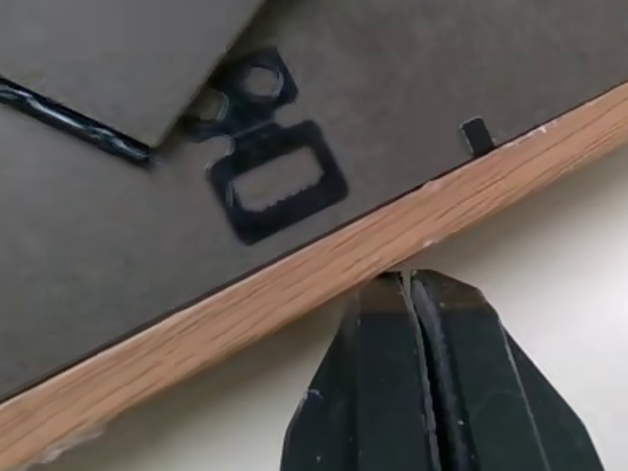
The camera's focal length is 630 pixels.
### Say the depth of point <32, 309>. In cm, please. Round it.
11cm

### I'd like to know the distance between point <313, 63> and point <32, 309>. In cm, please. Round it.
7cm

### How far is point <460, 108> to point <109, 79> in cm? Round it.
6cm

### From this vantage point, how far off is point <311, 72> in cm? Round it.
12cm

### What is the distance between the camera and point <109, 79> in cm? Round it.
11cm

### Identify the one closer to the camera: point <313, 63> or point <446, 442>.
point <446, 442>

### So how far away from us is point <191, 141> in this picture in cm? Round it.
11cm

